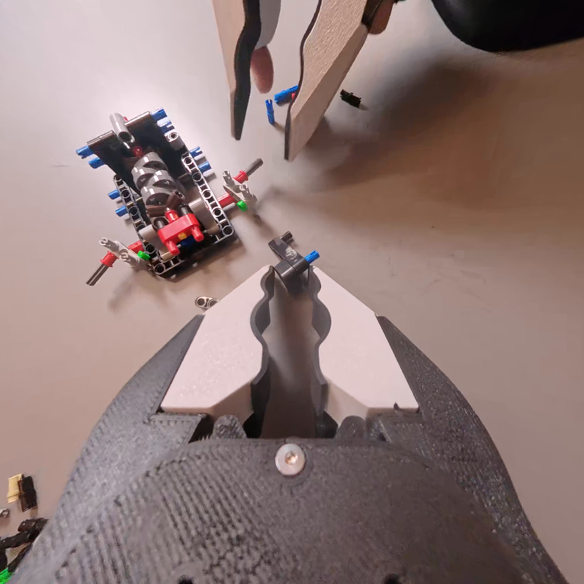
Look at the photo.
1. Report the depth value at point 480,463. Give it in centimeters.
5.3 centimeters from the camera.
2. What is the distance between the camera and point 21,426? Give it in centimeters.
About 14.5 centimeters.
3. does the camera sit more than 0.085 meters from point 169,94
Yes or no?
yes
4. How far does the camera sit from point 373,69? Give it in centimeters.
It's roughly 19.2 centimeters from the lens.
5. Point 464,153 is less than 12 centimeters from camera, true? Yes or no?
no
